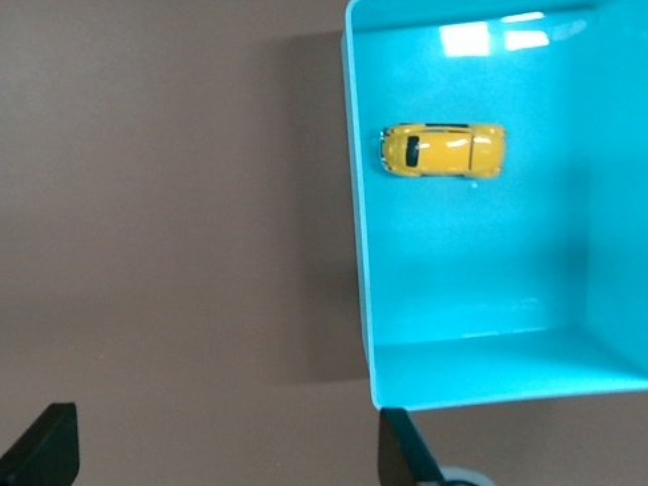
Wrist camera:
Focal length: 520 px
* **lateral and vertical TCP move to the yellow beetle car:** 14.0 cm right and 9.7 cm up.
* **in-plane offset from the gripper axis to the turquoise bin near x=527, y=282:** 26.7 cm right and 2.9 cm down.
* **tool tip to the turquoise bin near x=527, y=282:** 42.6 cm.
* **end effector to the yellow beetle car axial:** 28.5 cm.
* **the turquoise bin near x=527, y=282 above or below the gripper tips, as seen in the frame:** Above.
